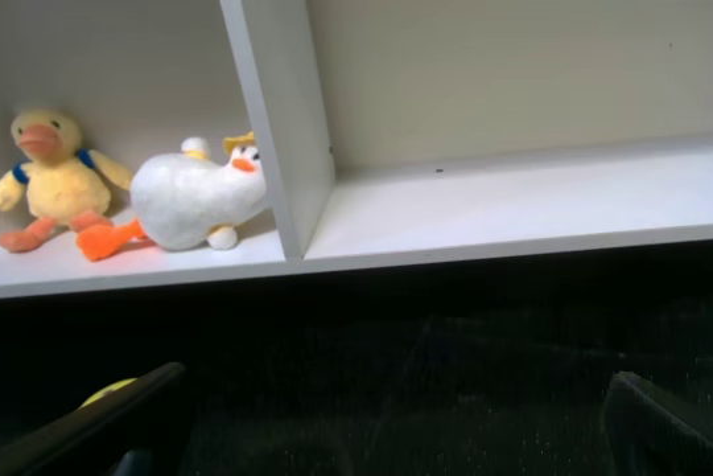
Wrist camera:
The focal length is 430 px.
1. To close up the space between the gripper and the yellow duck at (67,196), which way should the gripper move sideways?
Left
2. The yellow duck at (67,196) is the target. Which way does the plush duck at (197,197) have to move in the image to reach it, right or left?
Left
